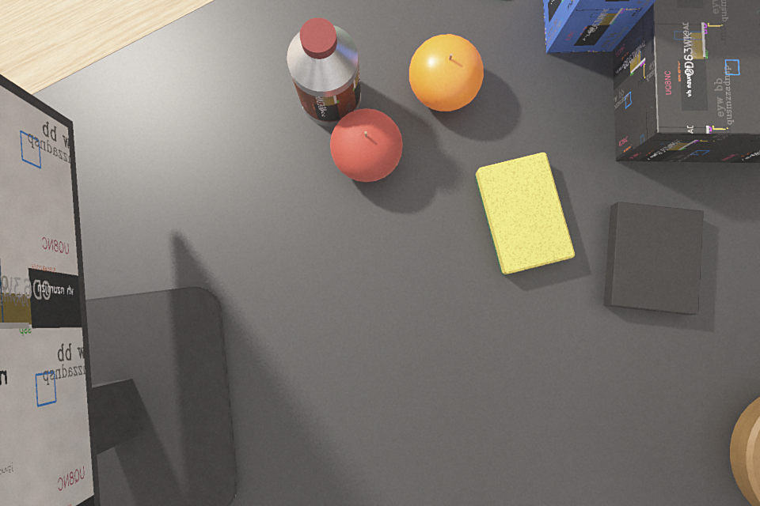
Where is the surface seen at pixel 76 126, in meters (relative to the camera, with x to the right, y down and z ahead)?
(-0.314, -0.131, 0.648)

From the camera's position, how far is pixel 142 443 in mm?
603

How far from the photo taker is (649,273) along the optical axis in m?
0.610

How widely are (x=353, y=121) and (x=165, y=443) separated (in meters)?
0.358

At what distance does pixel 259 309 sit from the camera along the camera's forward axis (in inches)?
24.71

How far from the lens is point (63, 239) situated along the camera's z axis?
48.5cm

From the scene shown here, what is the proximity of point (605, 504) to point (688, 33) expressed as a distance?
447 millimetres

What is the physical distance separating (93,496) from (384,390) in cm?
26.9

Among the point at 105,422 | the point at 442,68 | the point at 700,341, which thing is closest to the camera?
the point at 105,422

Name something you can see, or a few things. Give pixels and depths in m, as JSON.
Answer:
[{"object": "sponge", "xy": [524, 213], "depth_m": 0.614}]

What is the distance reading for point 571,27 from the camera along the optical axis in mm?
601

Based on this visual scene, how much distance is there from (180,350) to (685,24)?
560mm

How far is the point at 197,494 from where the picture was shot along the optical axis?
598mm

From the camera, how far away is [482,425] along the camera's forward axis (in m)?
0.616

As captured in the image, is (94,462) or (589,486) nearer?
(94,462)

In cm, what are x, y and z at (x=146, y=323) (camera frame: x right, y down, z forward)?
(-22.9, 7.0, 61.6)

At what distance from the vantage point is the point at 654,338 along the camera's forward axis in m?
0.626

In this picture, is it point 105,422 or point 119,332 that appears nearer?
point 105,422
